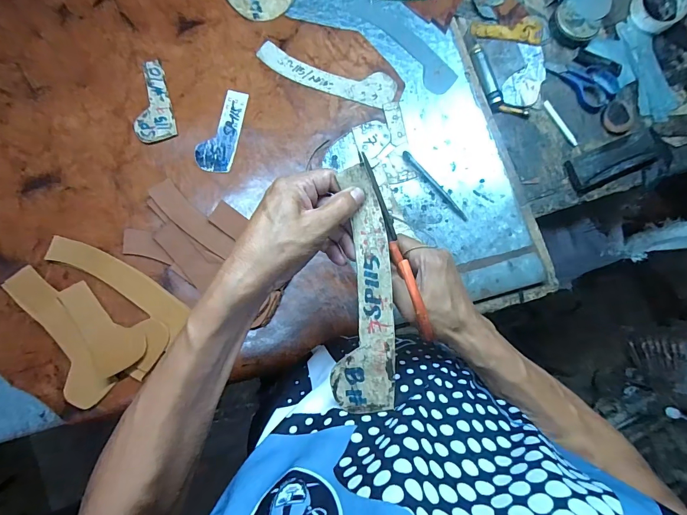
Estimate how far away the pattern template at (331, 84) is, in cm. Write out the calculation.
Opposite edges: (256, 54), (396, 93)
True span ≈ 21.7 cm
Span in the image = √((396 - 256)² + (93 - 54)²) = 145 px
Focal length ≈ 360 px
Distance = focal length · true span / span in the image = 360 · 21.7 / 145 = 53.9 cm
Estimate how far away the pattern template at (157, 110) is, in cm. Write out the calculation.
Opposite edges: (144, 63), (161, 141)
True span ≈ 11.4 cm
Span in the image = √((161 - 144)² + (141 - 63)²) = 80 px
Distance = focal length · true span / span in the image = 360 · 11.4 / 80 = 51.3 cm
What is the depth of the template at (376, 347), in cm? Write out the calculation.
Opposite edges: (362, 165), (362, 413)
True span ≈ 21.2 cm
Span in the image = 413 - 165 = 248 px
Distance = focal length · true span / span in the image = 360 · 21.2 / 248 = 30.8 cm
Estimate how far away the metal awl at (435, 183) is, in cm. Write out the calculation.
Opposite edges: (402, 152), (467, 219)
True span ≈ 13.4 cm
Span in the image = √((467 - 402)² + (219 - 152)²) = 93 px
Distance = focal length · true span / span in the image = 360 · 13.4 / 93 = 51.9 cm
